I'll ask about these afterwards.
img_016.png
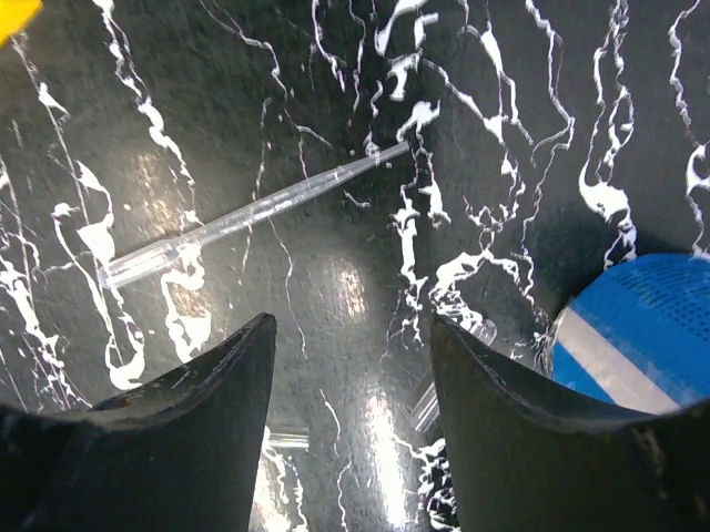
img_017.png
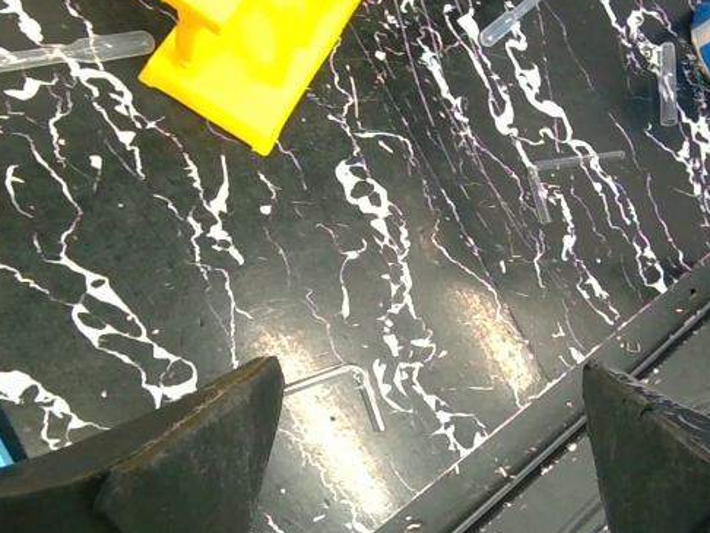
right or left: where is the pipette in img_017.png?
right
